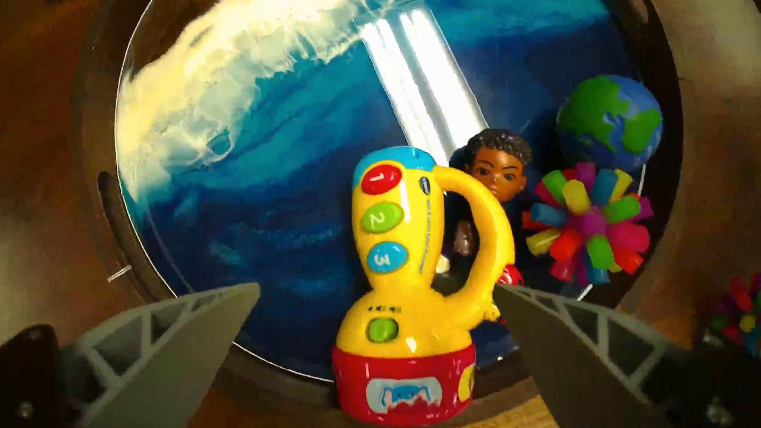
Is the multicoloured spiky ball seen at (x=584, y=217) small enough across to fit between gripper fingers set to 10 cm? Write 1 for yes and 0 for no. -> 1
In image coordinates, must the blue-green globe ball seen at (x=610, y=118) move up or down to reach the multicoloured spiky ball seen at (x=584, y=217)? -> down
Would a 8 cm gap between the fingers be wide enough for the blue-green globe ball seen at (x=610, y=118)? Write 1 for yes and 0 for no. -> 1
